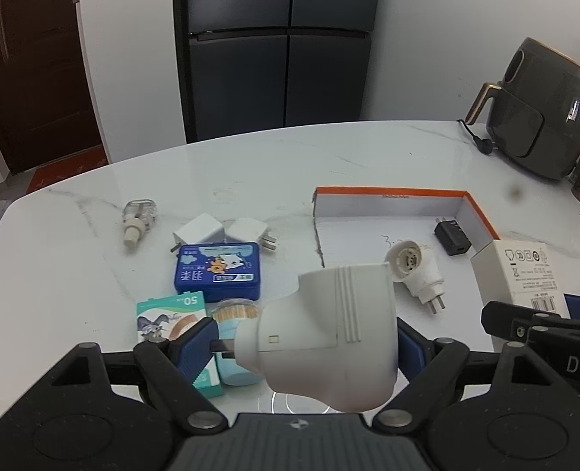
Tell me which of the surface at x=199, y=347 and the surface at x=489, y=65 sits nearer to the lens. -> the surface at x=199, y=347
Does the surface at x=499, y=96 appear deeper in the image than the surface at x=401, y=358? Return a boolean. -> true
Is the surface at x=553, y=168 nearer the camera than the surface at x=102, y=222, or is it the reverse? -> the surface at x=102, y=222
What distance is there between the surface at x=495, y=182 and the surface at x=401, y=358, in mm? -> roughly 583 millimetres
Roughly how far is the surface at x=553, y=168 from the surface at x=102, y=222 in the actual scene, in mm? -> roughly 885 millimetres
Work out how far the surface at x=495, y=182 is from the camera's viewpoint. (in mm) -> roughly 539 millimetres
